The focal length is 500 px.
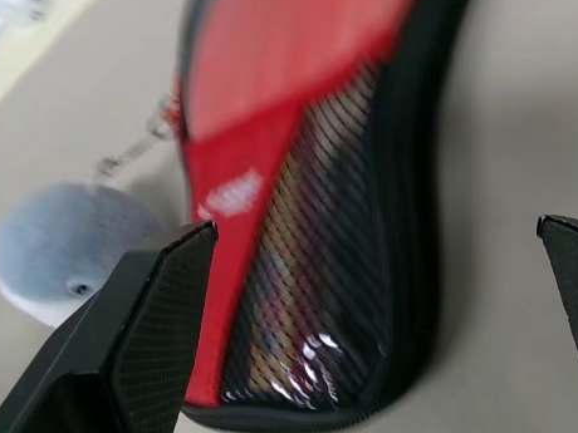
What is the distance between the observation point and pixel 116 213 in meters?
0.24

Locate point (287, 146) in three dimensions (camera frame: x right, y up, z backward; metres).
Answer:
(-0.001, 0.025, -0.178)

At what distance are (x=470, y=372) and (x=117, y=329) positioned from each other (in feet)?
0.32

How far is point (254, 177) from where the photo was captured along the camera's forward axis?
18.6 centimetres

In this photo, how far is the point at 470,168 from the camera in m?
0.15

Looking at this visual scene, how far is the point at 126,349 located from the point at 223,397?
0.349 feet

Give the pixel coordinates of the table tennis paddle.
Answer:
(305,4)

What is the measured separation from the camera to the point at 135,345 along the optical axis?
68mm

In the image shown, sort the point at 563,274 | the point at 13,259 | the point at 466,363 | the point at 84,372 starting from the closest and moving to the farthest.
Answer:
the point at 84,372
the point at 563,274
the point at 466,363
the point at 13,259

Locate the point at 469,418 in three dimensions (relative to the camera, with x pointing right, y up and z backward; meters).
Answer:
(0.046, -0.051, -0.125)

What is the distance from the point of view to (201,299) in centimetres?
9.7

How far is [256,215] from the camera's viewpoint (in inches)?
7.03

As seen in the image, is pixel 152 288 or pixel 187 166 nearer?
pixel 152 288

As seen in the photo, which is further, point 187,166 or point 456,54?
point 187,166

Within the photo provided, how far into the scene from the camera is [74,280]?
22.9 centimetres

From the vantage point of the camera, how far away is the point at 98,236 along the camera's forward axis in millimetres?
233

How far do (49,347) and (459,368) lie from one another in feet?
0.34

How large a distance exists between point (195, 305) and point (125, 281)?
19 millimetres
